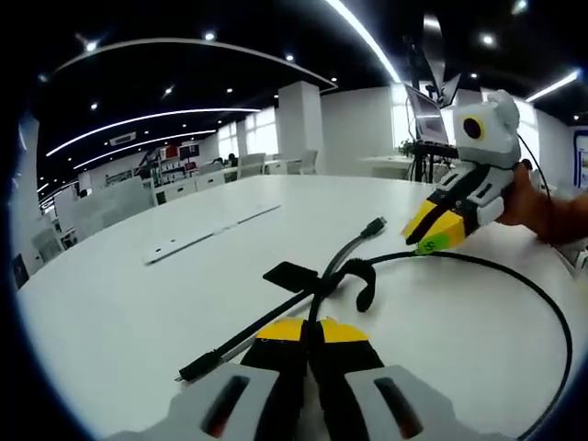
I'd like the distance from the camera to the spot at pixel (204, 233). Somewhere near 30.5 cm.
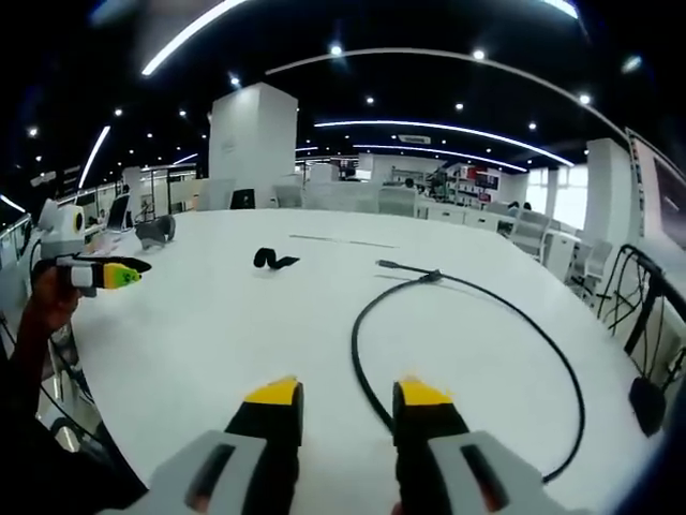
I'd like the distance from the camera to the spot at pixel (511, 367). Somewhere near 16.4 cm.
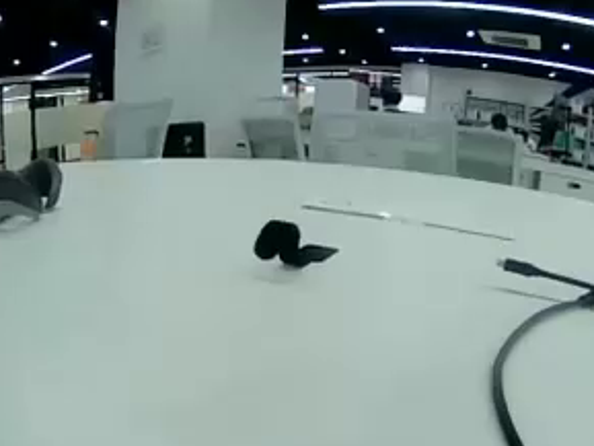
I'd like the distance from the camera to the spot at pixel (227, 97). Somewhere near 320.1 cm.
